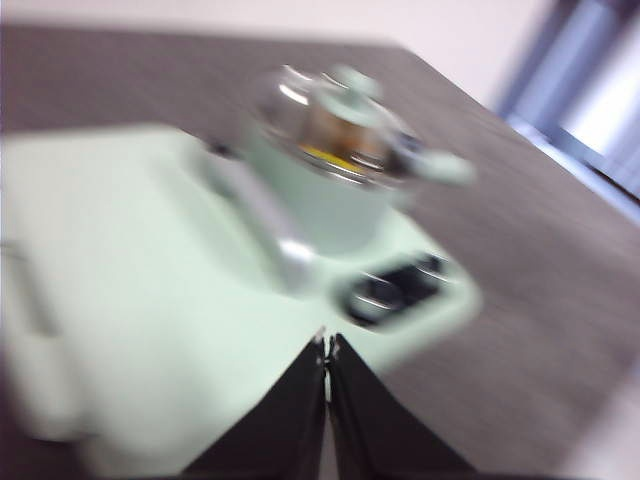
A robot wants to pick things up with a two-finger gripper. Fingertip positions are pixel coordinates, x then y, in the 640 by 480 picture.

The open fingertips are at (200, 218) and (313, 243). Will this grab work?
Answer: Yes

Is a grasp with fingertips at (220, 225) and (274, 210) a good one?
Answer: Yes

